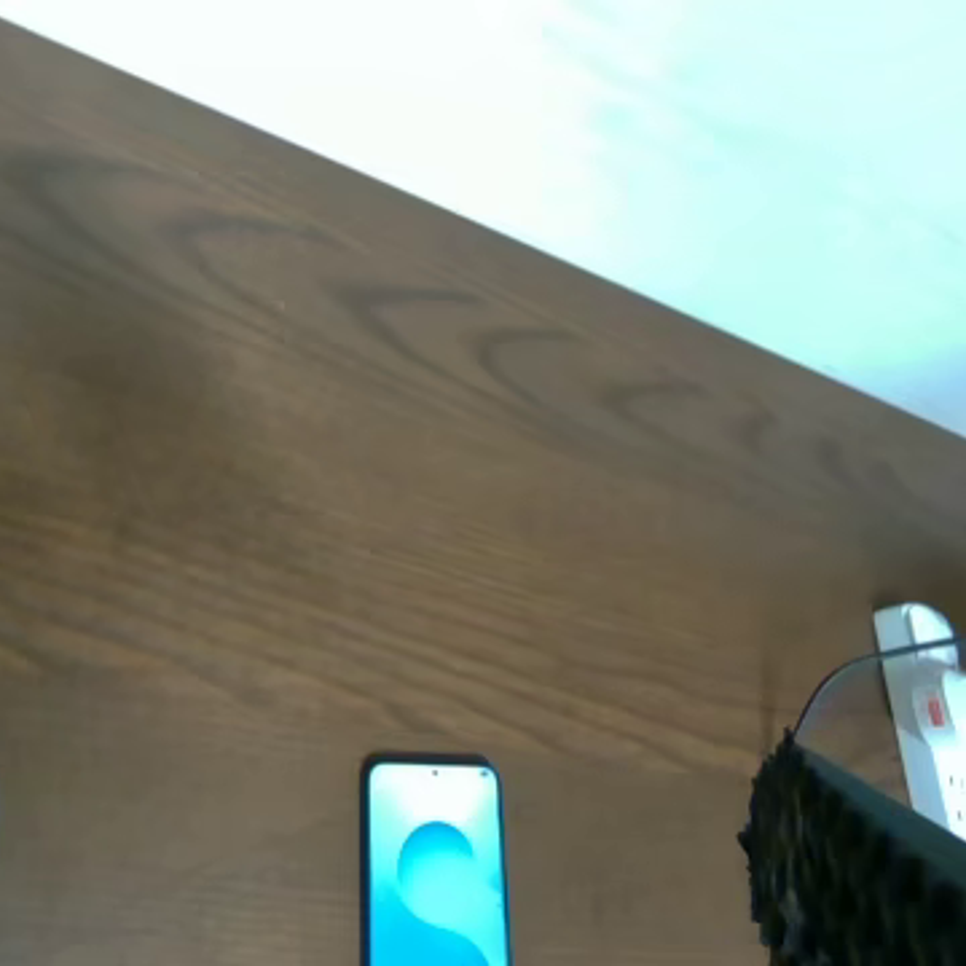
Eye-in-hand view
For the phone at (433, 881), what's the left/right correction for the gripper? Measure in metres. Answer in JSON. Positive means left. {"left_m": -0.026}
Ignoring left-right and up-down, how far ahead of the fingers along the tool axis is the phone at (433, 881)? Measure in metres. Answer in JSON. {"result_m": 0.214}
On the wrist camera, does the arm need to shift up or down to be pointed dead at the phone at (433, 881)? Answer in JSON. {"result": "down"}
